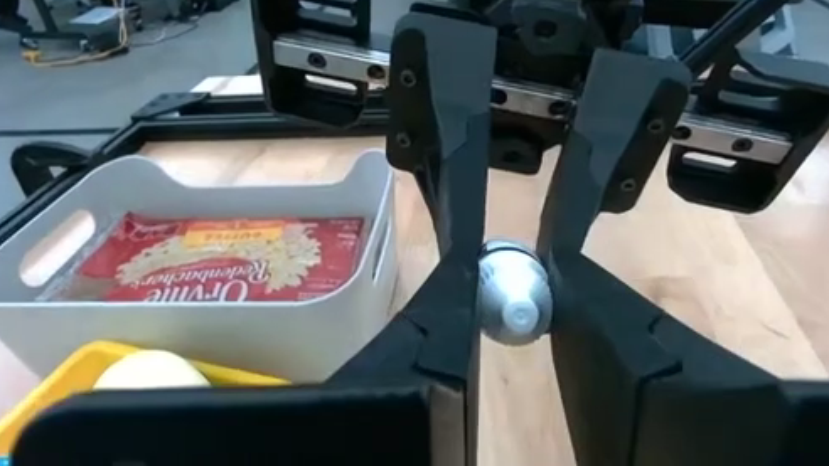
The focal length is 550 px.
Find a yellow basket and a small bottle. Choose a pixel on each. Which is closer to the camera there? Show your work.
Yellow basket: at (73, 372), depth ≈ 23.7 cm
Small bottle: at (514, 290), depth ≈ 9.6 cm
Compare the depths: 9.6 < 23.7
Closer to the camera: small bottle
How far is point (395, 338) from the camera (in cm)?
6.9
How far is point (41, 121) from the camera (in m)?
2.731
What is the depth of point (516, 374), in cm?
28.8
